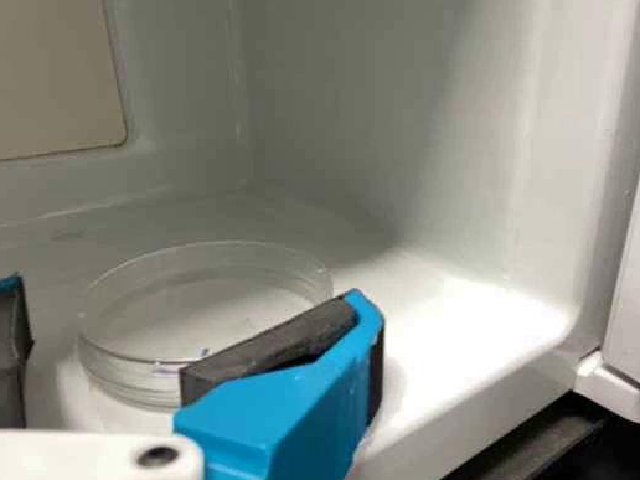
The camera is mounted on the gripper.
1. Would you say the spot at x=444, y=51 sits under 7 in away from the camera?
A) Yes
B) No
B
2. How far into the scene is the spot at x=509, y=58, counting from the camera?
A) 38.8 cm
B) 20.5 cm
B
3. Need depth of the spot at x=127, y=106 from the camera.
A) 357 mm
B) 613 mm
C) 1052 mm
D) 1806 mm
A
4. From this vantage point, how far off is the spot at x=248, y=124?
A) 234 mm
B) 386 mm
B
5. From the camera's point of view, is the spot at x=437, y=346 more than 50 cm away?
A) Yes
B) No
B
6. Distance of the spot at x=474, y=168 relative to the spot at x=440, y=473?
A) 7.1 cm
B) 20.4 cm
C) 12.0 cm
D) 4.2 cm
C
